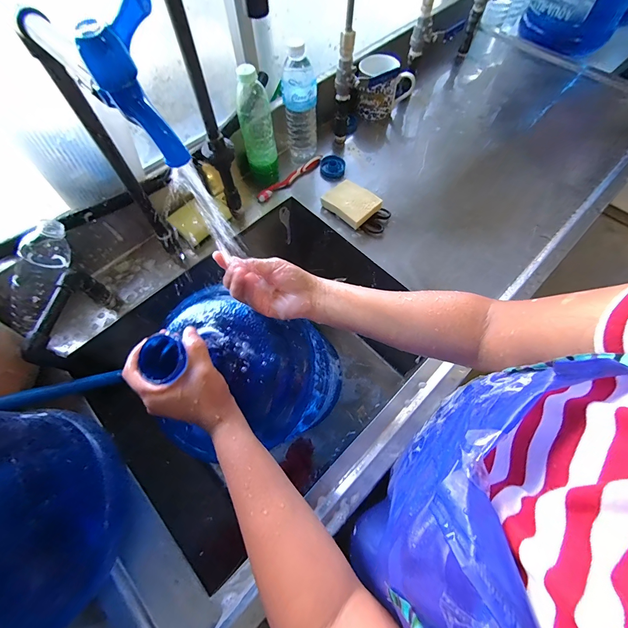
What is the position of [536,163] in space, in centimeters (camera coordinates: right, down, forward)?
(49.9, -33.7, 69.7)

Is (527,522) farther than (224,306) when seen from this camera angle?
No

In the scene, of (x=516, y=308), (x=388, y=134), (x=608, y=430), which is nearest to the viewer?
(x=608, y=430)

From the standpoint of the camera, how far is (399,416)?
47.9 centimetres

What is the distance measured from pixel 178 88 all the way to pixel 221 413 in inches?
24.77

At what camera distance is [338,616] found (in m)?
0.248

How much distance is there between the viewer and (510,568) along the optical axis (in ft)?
0.509

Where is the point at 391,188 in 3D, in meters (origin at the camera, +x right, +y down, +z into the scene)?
(0.159, -0.257, 0.637)

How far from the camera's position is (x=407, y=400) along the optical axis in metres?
0.488

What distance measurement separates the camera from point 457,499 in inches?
7.07

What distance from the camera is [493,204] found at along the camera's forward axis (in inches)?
25.76

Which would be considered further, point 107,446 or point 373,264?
point 373,264

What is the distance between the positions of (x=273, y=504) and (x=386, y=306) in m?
0.242

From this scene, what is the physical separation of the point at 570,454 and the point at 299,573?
231mm

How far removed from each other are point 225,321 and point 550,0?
4.053 ft

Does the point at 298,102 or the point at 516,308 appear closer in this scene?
the point at 516,308

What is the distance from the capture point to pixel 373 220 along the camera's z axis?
62.5cm

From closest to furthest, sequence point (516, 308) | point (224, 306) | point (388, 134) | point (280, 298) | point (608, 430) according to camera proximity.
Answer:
point (608, 430), point (516, 308), point (280, 298), point (224, 306), point (388, 134)

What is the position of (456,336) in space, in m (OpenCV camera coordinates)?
(0.161, 0.025, 0.351)

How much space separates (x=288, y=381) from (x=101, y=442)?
9.77 inches

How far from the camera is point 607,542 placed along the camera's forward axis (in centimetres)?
14.1

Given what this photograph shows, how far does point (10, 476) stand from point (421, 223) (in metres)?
0.681

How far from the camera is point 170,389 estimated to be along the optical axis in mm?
315
